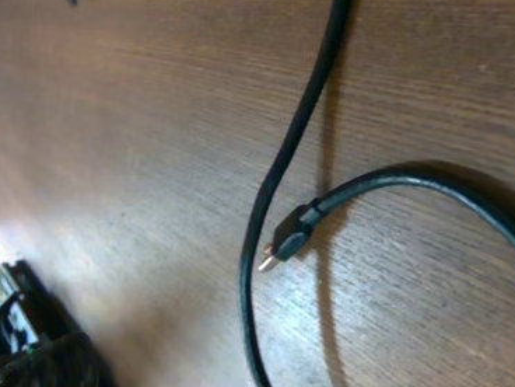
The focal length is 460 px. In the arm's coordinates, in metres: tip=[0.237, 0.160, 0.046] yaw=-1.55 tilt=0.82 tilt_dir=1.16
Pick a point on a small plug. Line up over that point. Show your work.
Small plug: at (293, 230)
Spot straight below the gripper: (457, 299)
Error right in the image: about -0.062 m
Error up in the image: about 0.014 m
Image right, in the arm's axes = (cos(yaw), sin(yaw)) = (cos(-1.55), sin(-1.55)) = (0.021, -1.000)
Image up, in the arm's axes = (-sin(yaw), cos(yaw)) = (1.000, 0.021)
Move = error right * image right + error up * image up = -0.062 * (0.021, -1.000) + 0.014 * (1.000, 0.021) = (0.013, 0.062) m
Target = tip + move = (0.237, 0.160) + (0.013, 0.062) = (0.250, 0.222) m
Length of the move = sqrt(0.013^2 + 0.062^2) = 0.063 m
Already lined up (within 0.02 m)? 0.063 >= 0.02, so no
